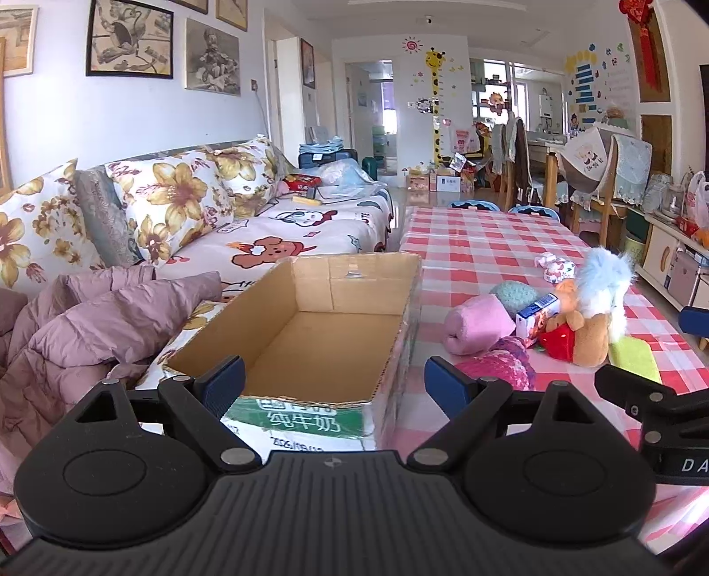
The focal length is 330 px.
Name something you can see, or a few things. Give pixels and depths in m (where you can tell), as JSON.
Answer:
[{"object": "sofa", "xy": [275, 230], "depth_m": 1.221}, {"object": "red-checked table", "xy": [479, 249], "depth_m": 0.671}, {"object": "pink-and-purple knitted roll", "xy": [500, 363]}, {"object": "pale pink soft roll", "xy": [479, 323], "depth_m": 0.323}, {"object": "mauve quilted coat", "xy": [88, 327]}, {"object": "empty cardboard box", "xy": [319, 336]}]

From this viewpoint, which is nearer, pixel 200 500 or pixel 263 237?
pixel 200 500

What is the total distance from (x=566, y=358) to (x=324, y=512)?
1.200ft

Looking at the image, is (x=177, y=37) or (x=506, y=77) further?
(x=506, y=77)

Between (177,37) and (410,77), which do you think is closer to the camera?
(177,37)

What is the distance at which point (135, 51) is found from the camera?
3.148 ft

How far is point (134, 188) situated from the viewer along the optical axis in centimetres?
89.8

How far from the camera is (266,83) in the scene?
2.05 metres

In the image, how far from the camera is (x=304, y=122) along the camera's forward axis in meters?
2.89

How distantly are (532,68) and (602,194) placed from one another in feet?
11.74

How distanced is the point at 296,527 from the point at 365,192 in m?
1.87

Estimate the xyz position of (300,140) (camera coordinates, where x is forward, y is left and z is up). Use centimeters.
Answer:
(297.2, 34.8, 135.6)

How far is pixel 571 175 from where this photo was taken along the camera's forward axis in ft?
5.63

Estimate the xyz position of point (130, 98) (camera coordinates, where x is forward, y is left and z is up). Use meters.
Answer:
(1.029, 0.869, 0.771)

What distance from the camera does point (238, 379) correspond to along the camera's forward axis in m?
0.13

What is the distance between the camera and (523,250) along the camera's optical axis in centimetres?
65.2

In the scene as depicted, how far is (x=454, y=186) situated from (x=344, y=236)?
10.645ft

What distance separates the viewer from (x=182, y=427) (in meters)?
0.07
